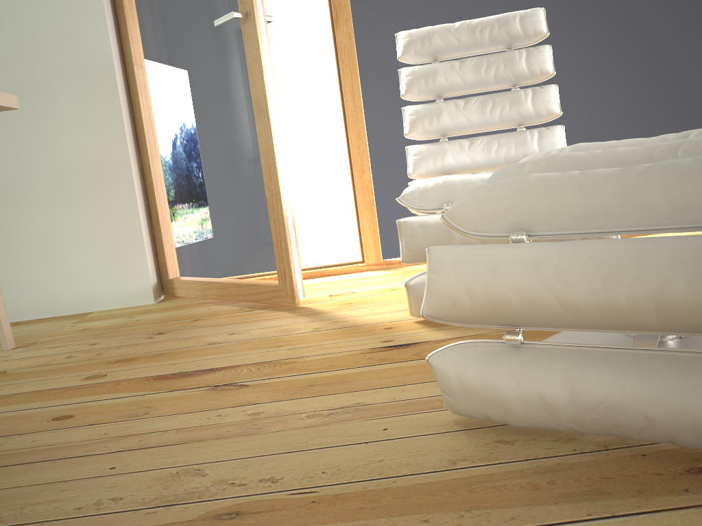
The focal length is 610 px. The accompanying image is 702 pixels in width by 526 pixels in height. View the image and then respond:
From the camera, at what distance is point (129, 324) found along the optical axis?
225 centimetres

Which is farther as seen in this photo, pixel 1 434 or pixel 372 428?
pixel 1 434

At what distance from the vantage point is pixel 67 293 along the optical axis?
2.64 m

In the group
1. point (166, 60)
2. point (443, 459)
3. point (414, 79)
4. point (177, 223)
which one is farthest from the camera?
point (177, 223)

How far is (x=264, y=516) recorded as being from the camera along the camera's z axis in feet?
2.66

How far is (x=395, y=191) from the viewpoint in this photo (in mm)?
2746

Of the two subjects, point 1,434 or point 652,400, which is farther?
point 1,434

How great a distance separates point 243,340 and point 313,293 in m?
0.64

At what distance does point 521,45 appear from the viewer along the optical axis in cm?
230

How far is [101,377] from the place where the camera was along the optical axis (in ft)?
5.22

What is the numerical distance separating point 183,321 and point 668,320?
5.68ft

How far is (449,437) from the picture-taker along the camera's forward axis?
0.97 metres

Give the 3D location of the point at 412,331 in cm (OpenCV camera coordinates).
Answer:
(17, 23, 164)

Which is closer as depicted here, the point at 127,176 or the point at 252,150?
the point at 252,150

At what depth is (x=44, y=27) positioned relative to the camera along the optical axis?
2515mm

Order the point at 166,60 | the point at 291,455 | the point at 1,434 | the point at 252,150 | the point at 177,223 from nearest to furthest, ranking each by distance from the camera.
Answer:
the point at 291,455, the point at 1,434, the point at 252,150, the point at 166,60, the point at 177,223

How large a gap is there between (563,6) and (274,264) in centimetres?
171

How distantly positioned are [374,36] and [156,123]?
40.0 inches

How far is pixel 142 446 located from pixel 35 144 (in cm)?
193

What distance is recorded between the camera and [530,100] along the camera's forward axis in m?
2.17

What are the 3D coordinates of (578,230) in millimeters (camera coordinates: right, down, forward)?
(348, -22, 930)

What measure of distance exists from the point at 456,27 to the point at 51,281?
1.99 metres

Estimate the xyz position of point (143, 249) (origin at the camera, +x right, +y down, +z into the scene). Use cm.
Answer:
(-89, 2, 262)
